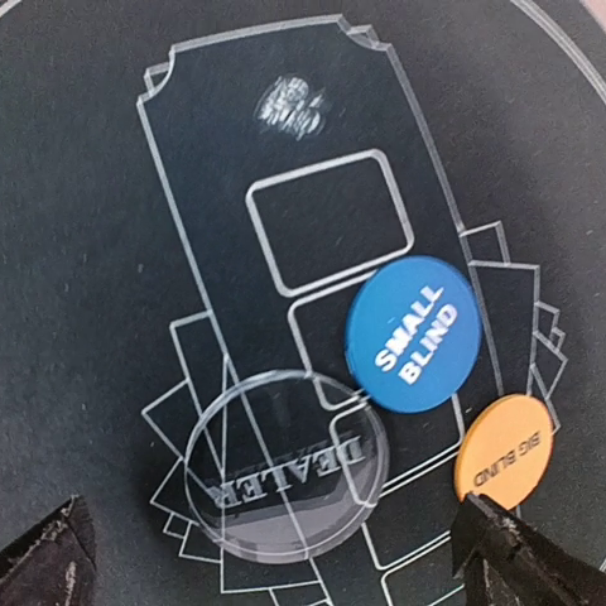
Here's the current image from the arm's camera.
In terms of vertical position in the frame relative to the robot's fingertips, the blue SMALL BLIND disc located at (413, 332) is further up.
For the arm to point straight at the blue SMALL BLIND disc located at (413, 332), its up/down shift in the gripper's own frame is 0.027 metres up.
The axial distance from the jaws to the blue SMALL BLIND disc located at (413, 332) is 0.049 metres.
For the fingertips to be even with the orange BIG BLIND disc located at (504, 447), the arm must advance 0.041 metres.
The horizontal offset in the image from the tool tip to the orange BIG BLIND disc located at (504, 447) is 0.085 metres to the right.
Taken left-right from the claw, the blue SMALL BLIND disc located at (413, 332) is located 0.042 metres to the right.
